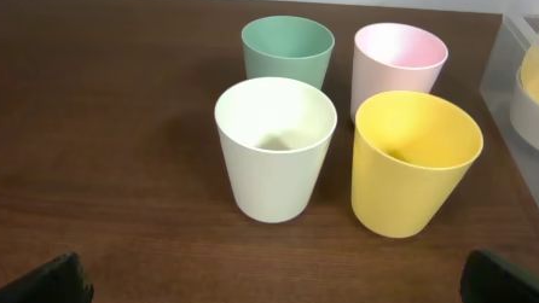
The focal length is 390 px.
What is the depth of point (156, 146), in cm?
34.7
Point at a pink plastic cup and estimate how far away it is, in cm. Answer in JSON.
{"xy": [400, 54], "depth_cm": 36.1}
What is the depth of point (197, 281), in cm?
25.2
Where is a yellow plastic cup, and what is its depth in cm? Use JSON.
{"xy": [418, 137], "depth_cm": 28.7}
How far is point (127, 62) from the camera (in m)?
0.451
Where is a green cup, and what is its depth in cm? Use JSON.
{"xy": [287, 41], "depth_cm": 36.6}
